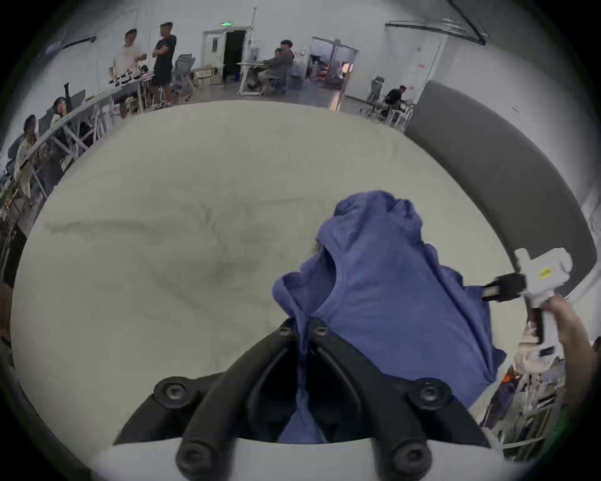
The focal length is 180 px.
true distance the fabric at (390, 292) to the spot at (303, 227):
16.8 cm
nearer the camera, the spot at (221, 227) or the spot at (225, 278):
the spot at (225, 278)
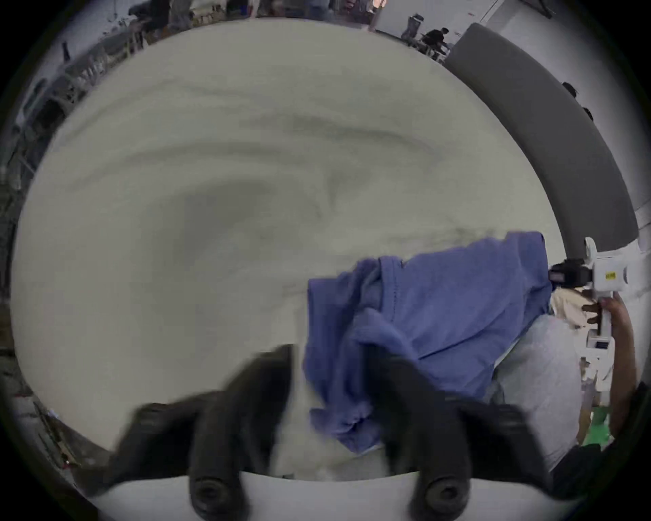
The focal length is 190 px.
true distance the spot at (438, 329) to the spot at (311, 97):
31.8 cm
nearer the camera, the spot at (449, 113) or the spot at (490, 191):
the spot at (490, 191)
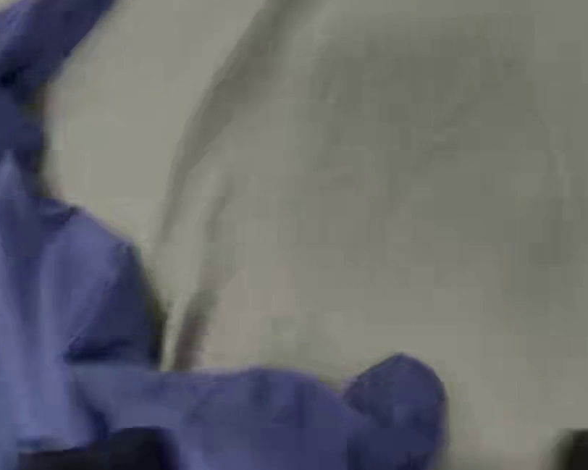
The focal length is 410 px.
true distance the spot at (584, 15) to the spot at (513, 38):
4.3 cm
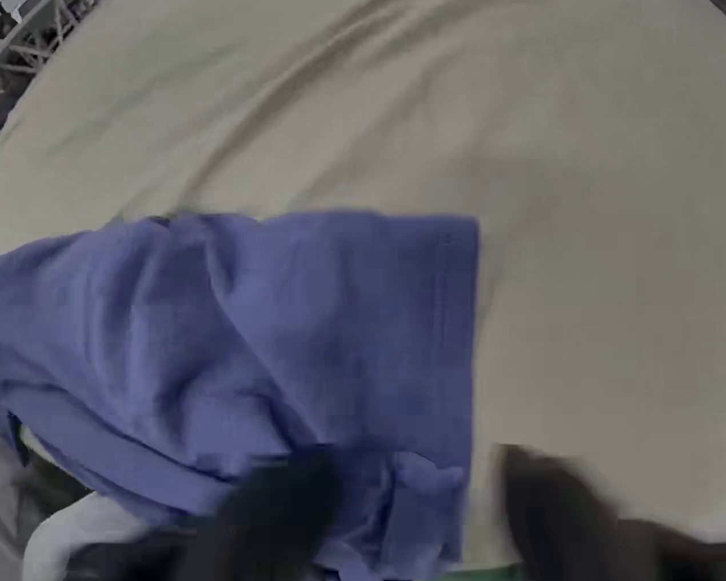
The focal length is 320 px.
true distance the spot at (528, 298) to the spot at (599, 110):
13.7 cm
